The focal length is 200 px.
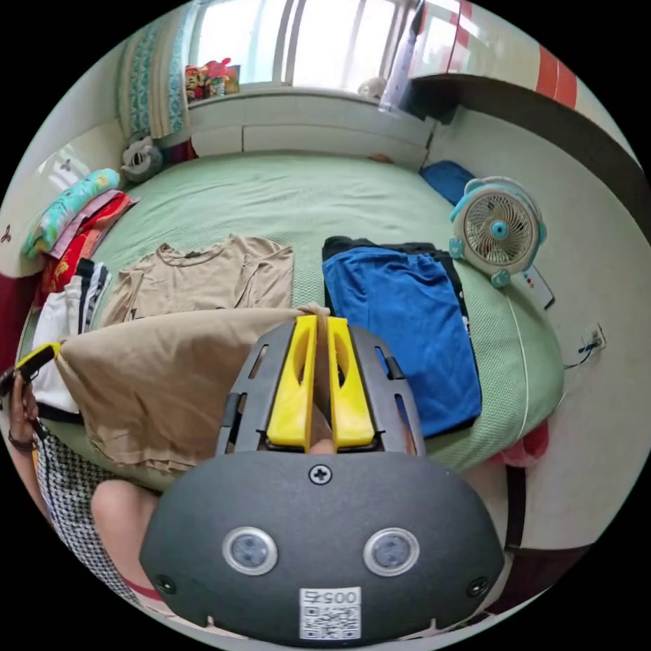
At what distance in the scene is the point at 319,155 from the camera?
1008mm

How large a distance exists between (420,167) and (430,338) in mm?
1664

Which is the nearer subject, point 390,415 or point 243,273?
point 390,415

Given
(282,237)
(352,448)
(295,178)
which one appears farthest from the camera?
(295,178)

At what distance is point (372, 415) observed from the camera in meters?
0.066

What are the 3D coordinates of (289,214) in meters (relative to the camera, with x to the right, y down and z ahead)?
(-0.108, -0.332, 0.530)

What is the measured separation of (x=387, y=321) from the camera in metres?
0.273

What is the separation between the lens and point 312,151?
104.8cm

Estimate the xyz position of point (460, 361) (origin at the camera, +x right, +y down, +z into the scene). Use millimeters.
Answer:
(225, 59, 278)

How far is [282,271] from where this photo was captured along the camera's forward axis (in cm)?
39.9

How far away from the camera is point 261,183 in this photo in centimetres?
68.6

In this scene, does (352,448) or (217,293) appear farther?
(217,293)

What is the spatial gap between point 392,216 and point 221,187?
70.8cm

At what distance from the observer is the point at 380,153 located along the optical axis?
1091 millimetres

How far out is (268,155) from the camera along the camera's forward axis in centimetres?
94.8

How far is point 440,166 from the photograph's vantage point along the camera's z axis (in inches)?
34.91

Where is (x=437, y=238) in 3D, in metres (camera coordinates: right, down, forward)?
(0.377, -0.294, 0.563)

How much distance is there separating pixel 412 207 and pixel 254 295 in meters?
0.723

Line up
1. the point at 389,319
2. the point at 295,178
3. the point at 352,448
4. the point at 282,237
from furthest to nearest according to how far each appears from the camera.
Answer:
the point at 295,178
the point at 282,237
the point at 389,319
the point at 352,448

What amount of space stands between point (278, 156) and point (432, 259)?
47.14 inches

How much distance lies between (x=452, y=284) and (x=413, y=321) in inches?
5.50

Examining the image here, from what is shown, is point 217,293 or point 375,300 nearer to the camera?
point 375,300
